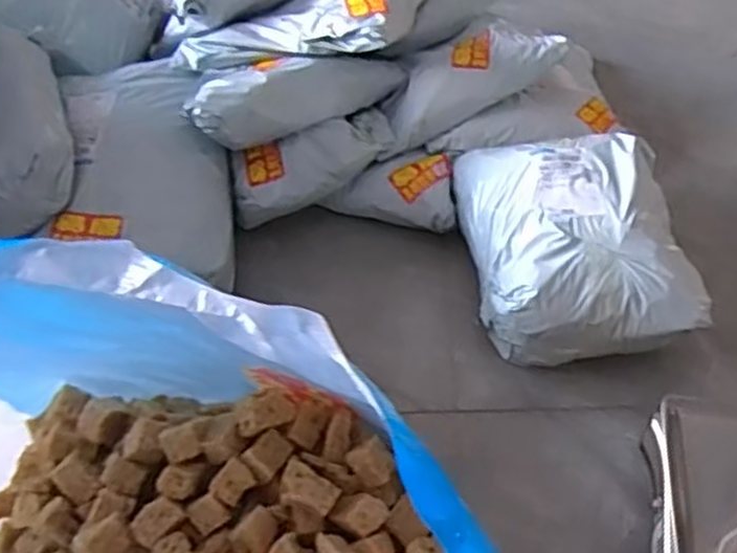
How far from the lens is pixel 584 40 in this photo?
4.442ft

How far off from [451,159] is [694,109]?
0.473 meters

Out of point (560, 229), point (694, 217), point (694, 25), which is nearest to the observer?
point (560, 229)

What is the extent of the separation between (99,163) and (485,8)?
2.036 feet

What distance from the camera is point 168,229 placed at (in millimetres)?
1025

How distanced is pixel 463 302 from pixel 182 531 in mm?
705

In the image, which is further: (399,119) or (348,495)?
(399,119)

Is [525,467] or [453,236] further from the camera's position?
[453,236]

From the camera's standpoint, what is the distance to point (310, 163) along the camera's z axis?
107.9 centimetres

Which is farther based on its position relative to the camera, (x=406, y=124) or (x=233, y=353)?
(x=406, y=124)

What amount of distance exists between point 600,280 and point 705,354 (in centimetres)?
20.0

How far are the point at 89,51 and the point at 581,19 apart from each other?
2.754 ft

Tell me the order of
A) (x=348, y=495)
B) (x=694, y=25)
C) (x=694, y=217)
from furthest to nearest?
1. (x=694, y=25)
2. (x=694, y=217)
3. (x=348, y=495)

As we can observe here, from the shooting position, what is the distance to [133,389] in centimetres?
50.7

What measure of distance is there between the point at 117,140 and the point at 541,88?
618 mm

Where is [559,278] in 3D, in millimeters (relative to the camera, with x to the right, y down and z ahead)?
(218, 2, 886)

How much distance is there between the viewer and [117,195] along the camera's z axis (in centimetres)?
101.4

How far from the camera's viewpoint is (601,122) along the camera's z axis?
1161mm

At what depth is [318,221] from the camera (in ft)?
3.710

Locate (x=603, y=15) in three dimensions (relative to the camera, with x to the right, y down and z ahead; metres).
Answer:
(0.428, -0.475, 1.411)

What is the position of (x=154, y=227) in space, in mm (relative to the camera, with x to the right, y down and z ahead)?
(-275, -63, 1017)

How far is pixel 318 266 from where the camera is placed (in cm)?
113.5

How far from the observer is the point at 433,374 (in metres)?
1.008
